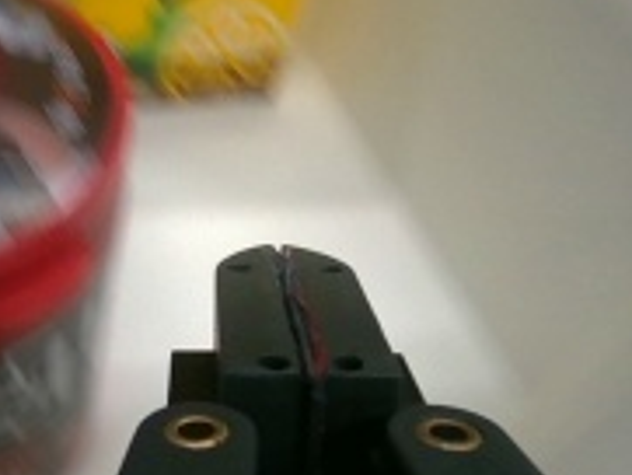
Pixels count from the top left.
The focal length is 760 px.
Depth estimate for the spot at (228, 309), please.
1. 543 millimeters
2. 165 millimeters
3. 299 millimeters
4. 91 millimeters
4.
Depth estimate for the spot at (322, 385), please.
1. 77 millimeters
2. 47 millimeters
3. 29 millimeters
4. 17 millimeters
1.
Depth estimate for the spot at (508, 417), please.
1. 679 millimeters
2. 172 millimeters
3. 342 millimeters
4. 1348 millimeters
2.
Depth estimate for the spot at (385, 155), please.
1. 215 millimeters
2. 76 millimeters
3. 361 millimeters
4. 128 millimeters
1.
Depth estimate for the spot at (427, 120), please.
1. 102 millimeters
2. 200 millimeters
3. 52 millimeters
2.
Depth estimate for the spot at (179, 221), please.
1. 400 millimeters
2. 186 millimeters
2.
